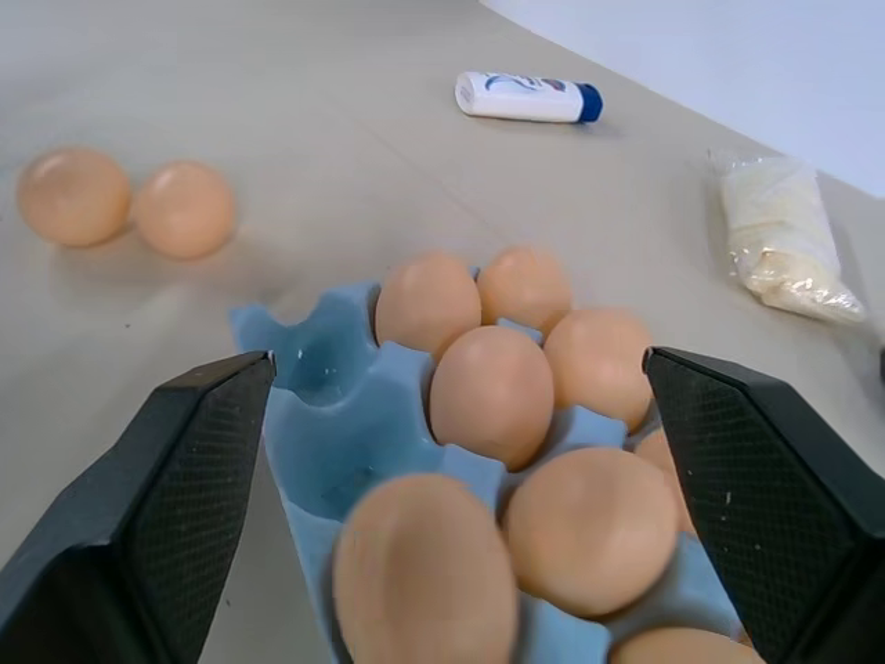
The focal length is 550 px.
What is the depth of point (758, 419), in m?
0.07
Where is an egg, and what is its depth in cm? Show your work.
Position in the image: (422, 573)
Edge pixels: (333, 569), (510, 569)
Apparent size = 510 - 333 = 177 px
Real size ≈ 3.9 cm
Distance = focal length · real size / apparent size = 550 · 3.9 / 177 = 12.1 cm
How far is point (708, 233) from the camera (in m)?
0.36
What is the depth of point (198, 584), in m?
0.07
